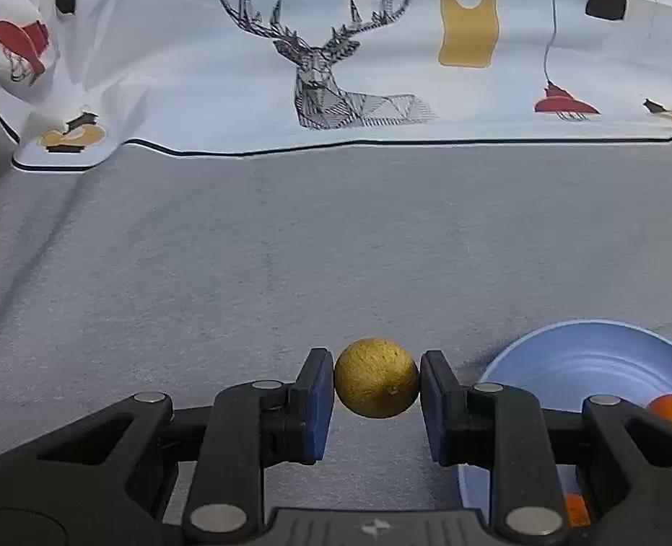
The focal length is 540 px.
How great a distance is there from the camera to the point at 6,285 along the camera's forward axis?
31.0 centimetres

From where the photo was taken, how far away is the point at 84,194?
356 millimetres

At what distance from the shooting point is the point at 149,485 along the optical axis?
7.9 centimetres

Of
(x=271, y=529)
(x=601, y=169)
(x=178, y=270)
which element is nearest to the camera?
(x=271, y=529)

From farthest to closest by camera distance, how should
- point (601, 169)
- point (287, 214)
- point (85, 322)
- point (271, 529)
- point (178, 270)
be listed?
point (601, 169), point (287, 214), point (178, 270), point (85, 322), point (271, 529)

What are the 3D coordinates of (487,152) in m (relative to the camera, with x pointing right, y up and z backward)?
(0.130, 0.103, -0.441)

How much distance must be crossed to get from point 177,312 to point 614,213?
0.35 m

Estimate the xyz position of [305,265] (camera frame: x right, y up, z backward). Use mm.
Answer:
(-20, 5, -349)

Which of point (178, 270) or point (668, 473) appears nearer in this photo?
point (668, 473)

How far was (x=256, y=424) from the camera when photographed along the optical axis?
9.2 cm

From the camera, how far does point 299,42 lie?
0.48 meters

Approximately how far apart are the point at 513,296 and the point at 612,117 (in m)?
0.29

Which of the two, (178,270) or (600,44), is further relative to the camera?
(600,44)

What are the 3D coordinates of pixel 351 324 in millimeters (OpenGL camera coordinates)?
(9, -31, -324)

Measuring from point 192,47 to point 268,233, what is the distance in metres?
0.23

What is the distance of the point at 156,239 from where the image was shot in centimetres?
34.6

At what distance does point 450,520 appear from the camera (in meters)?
0.06

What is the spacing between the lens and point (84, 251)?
328 mm

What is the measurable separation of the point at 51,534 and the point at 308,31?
498 mm

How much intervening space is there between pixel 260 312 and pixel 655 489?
27.6 cm

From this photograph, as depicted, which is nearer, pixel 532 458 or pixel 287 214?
pixel 532 458

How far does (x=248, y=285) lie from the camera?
33.5 centimetres

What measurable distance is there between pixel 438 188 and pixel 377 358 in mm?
284
